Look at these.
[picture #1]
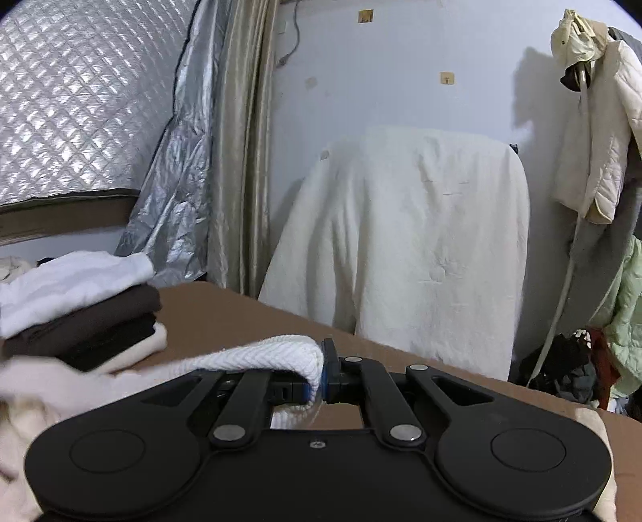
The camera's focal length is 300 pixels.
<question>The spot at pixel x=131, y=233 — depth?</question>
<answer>approx. 99.2 cm</answer>
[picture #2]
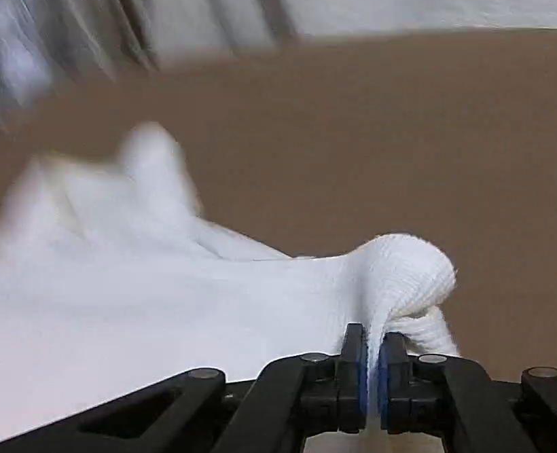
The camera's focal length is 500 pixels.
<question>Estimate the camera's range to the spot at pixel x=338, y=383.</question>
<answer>approx. 10.0 cm</answer>
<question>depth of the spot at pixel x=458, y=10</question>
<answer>approx. 62.4 cm</answer>
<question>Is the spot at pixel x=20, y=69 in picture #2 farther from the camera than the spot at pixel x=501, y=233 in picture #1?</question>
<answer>yes</answer>
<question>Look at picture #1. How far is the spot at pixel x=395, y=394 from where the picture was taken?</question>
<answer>approx. 7.6 cm</answer>
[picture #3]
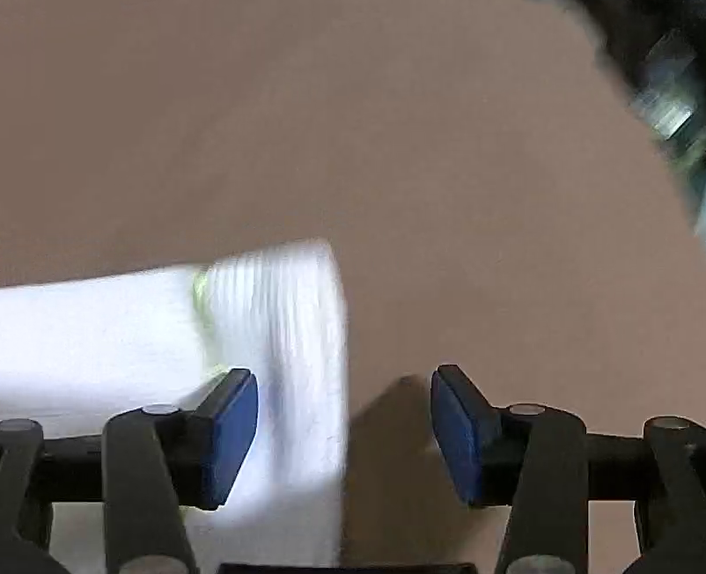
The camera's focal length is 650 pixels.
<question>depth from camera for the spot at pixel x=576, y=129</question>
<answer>approx. 27.1 cm</answer>
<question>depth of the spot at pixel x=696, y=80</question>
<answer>approx. 89.1 cm</answer>
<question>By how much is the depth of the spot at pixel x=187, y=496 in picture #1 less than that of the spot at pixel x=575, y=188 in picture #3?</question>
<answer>21.0 cm</answer>
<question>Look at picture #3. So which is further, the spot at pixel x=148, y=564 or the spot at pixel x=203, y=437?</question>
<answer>the spot at pixel x=203, y=437</answer>
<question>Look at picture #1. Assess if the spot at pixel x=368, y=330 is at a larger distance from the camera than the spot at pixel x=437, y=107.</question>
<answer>no</answer>
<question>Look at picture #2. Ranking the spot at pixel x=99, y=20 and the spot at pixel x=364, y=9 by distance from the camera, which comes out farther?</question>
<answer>the spot at pixel x=99, y=20</answer>
